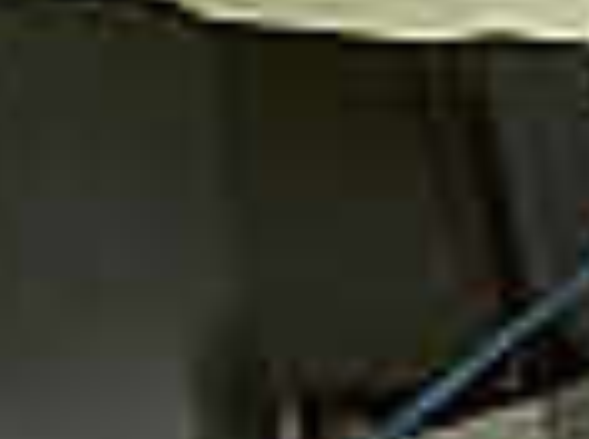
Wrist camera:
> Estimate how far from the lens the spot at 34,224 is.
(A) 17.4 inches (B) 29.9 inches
A
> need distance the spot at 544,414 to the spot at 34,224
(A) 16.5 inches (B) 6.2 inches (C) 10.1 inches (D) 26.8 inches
C
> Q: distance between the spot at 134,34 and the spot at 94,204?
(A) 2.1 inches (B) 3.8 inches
B
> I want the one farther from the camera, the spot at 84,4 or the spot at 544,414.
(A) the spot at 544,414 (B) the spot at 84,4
B
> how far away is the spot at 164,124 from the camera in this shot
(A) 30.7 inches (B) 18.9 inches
B
